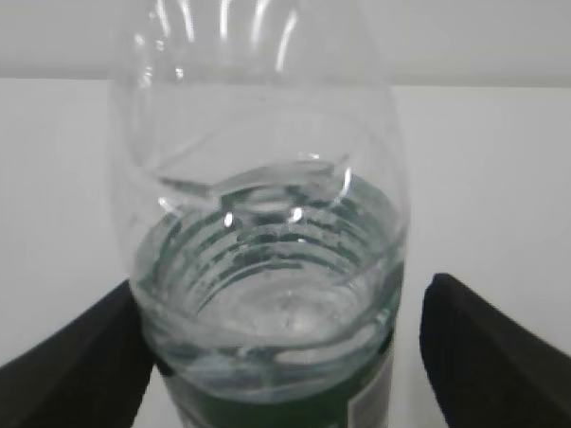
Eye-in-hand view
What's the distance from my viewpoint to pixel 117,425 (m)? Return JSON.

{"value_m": 0.099}

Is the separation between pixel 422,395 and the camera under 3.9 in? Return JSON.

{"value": false}

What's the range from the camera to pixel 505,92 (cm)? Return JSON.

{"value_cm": 33.9}

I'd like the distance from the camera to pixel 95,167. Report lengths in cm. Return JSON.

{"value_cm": 31.6}

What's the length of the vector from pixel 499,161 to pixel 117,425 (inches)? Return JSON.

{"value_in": 9.9}

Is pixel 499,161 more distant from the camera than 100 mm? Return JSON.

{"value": true}

